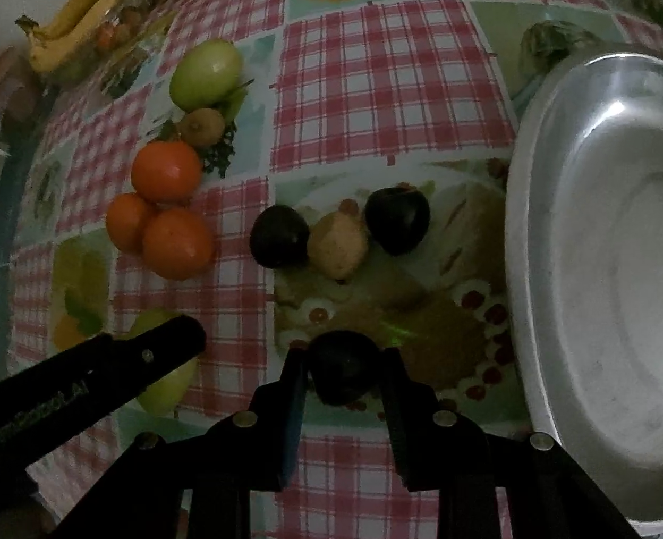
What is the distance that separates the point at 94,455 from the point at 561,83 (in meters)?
0.36

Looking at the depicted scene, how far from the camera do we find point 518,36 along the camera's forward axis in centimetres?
13.1

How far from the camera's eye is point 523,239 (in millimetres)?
90

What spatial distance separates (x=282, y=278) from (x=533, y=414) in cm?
11.7

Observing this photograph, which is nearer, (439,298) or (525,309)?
(525,309)

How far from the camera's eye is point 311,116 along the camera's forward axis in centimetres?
15.9

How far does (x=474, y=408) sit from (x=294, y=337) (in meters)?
0.08

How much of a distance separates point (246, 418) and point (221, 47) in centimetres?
19.0

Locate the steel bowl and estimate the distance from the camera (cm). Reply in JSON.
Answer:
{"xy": [543, 239], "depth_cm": 10.7}

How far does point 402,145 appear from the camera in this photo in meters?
0.14

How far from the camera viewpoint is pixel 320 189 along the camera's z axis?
0.492 ft

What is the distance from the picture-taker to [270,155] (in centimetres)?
16.2

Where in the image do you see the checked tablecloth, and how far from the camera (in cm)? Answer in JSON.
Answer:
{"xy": [384, 68], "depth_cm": 15.1}

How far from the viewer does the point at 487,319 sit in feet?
0.39

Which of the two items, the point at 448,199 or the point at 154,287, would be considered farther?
the point at 154,287

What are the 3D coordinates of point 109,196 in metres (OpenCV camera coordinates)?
(-0.172, -0.057, 0.205)

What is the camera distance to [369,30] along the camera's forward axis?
0.520ft

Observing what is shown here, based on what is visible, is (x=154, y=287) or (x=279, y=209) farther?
(x=154, y=287)

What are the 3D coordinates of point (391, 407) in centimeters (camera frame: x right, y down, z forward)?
(1.8, 4.2, 9.2)

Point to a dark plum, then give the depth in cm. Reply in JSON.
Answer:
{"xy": [345, 364], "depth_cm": 10.8}
